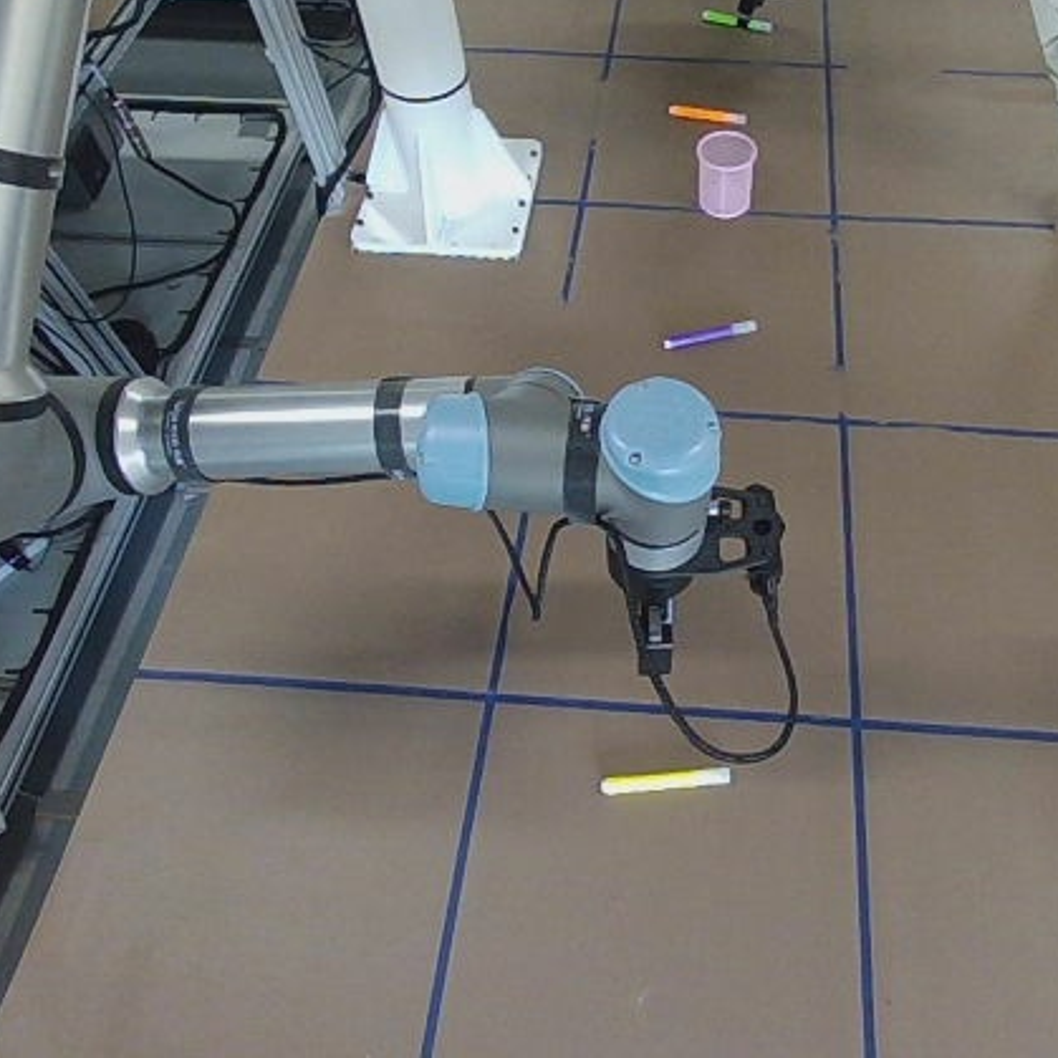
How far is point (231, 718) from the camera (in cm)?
100.9
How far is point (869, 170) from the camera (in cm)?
153.5
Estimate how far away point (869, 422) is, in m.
1.238
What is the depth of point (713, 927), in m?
0.895
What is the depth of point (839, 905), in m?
0.909
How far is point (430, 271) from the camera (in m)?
1.402
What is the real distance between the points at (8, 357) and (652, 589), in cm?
46.2
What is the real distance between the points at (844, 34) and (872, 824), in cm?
142.7
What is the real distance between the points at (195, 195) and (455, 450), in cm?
236.4
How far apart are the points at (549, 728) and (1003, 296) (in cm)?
89.4
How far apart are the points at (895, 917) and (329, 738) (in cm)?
60.7
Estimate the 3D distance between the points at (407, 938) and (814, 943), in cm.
38.9
